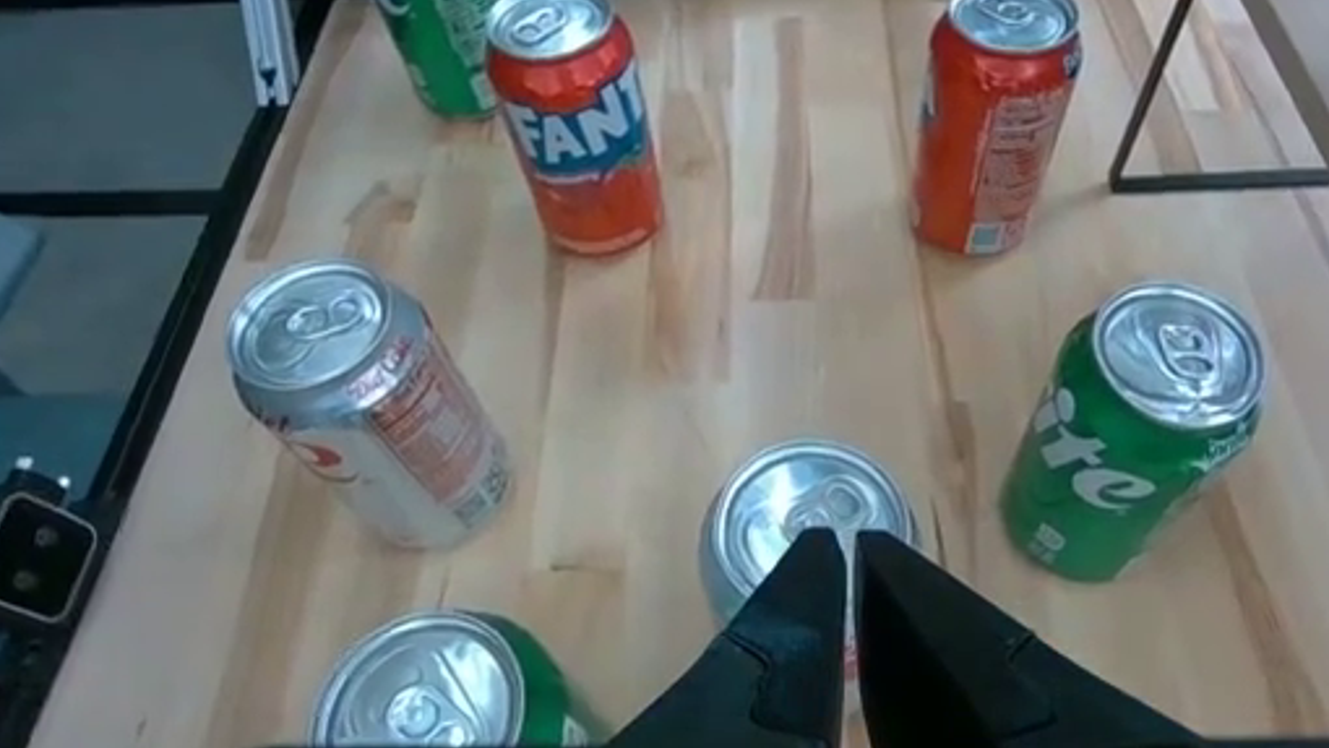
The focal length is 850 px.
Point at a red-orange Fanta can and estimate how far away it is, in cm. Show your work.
Position in the image: (1004, 66)
Edges: (925, 103), (1061, 122)
Size in the image = √((1061 - 925)² + (122 - 103)²) = 137 px
True size ≈ 6.0 cm
Distance from the camera = focal length · true size / size in the image = 850 · 6.0 / 137 = 37.2 cm
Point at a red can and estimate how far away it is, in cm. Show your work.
Position in the image: (564, 74)
Edges: (512, 137), (643, 94)
Size in the image = √((643 - 512)² + (137 - 94)²) = 138 px
True size ≈ 6.2 cm
Distance from the camera = focal length · true size / size in the image = 850 · 6.2 / 138 = 38.2 cm
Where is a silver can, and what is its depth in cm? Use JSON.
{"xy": [350, 381], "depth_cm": 27.4}
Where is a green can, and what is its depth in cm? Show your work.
Position in the image: (1147, 410)
Edges: (1055, 357), (1195, 497)
Size in the image = √((1195 - 1055)² + (497 - 357)²) = 198 px
True size ≈ 6.3 cm
Distance from the camera = focal length · true size / size in the image = 850 · 6.3 / 198 = 27.0 cm
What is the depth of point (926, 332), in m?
0.418
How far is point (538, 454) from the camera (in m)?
0.390
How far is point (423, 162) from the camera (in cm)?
49.3
